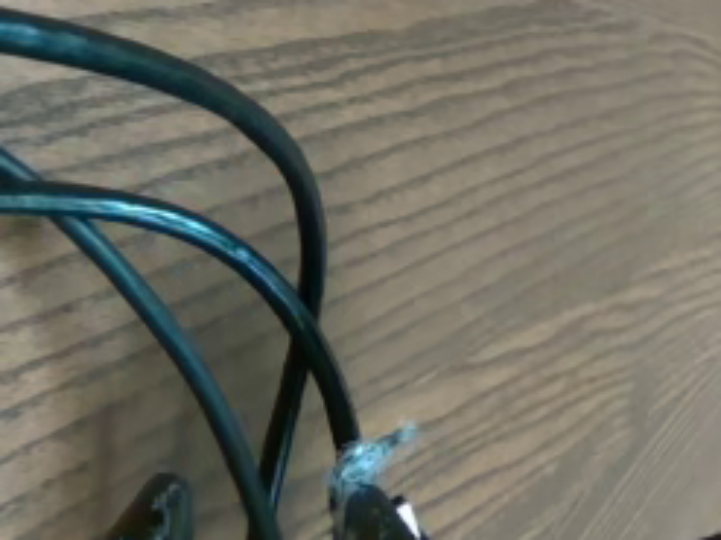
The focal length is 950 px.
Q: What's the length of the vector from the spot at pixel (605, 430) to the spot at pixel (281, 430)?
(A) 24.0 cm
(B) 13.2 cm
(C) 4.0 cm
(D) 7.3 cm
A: A
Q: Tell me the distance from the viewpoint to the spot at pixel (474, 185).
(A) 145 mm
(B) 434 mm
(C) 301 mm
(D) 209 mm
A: C
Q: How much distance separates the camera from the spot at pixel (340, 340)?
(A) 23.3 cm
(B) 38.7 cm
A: A
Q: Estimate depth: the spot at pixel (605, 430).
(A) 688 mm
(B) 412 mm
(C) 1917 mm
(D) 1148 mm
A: B
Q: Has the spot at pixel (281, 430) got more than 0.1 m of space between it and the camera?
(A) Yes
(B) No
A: A
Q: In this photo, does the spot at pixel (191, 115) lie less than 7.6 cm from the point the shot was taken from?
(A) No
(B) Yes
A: A
